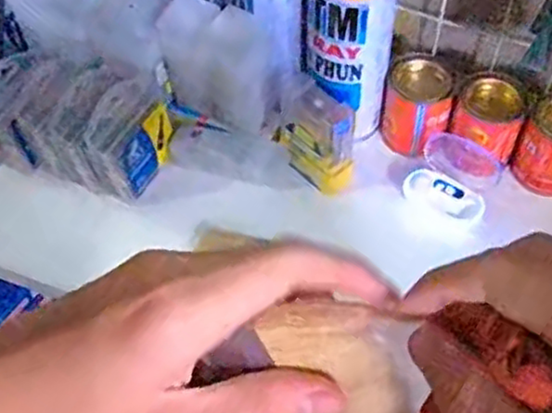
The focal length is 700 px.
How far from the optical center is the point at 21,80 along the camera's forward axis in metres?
0.55

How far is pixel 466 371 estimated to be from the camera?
0.675 feet

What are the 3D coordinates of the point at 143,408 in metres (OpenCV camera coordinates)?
(-0.042, 0.065, 0.232)

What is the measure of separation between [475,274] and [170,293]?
97 millimetres

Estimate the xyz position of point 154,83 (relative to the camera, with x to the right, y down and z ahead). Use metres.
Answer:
(-0.091, -0.093, 0.540)

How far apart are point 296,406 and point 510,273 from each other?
0.09 metres

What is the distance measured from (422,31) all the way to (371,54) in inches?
4.20

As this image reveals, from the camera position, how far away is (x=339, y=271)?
0.800 ft

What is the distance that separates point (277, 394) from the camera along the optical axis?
241 mm

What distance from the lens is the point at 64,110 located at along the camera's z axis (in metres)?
0.54

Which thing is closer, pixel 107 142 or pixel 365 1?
pixel 365 1

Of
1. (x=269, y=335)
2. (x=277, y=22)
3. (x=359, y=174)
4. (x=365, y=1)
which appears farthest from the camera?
(x=359, y=174)

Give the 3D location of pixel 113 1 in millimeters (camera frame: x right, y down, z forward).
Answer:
(-123, -157, 547)

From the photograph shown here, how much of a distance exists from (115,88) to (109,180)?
0.226 ft

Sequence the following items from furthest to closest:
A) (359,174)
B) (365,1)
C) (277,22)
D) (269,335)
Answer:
(359,174), (277,22), (365,1), (269,335)

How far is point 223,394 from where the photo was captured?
0.24 metres

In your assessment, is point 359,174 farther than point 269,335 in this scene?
Yes

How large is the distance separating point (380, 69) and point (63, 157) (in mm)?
249

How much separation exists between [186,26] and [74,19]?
0.09m

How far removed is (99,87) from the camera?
542mm

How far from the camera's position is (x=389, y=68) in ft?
1.82

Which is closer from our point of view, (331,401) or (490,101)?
(331,401)

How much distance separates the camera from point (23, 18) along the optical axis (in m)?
0.56
